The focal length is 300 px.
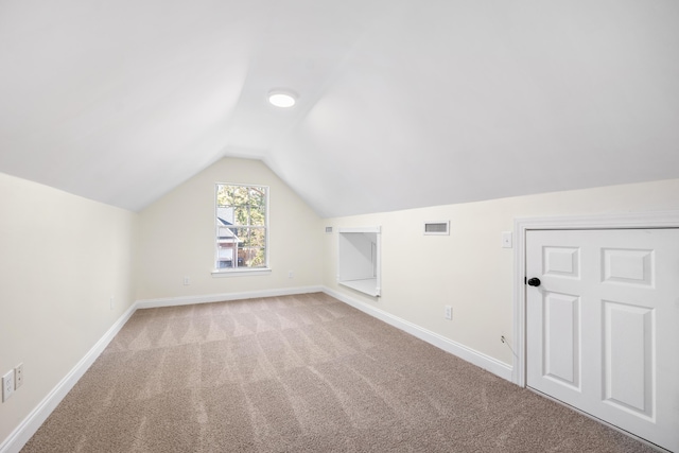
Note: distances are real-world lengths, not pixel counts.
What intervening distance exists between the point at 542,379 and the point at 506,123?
5.86 ft

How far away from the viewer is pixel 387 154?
276 centimetres

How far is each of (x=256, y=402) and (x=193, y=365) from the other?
0.90 m

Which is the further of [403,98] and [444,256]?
[444,256]

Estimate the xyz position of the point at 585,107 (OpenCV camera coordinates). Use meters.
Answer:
(1.25, -0.60, 1.51)

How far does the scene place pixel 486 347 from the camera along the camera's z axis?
248 cm

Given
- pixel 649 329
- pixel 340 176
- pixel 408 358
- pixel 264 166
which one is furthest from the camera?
pixel 264 166

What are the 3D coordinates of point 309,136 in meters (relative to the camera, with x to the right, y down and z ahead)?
(-0.34, -1.02, 3.38)

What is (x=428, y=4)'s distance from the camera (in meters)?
1.46

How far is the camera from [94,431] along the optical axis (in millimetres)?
1722

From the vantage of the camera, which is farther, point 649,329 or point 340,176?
point 340,176

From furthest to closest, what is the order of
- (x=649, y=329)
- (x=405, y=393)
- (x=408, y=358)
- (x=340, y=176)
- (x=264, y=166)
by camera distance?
(x=264, y=166) > (x=340, y=176) > (x=408, y=358) > (x=405, y=393) > (x=649, y=329)

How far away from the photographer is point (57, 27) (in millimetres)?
908

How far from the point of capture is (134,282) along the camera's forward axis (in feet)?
14.1

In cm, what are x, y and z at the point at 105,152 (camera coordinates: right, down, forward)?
(-153, -49, 194)

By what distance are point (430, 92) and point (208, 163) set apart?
3638mm

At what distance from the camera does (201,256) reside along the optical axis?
4.78 m

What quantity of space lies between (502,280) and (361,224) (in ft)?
7.38

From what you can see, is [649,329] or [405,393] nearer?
[649,329]

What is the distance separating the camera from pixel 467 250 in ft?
8.75

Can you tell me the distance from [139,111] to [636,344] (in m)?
3.17

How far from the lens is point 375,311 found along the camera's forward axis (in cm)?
396

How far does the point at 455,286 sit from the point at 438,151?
1274mm
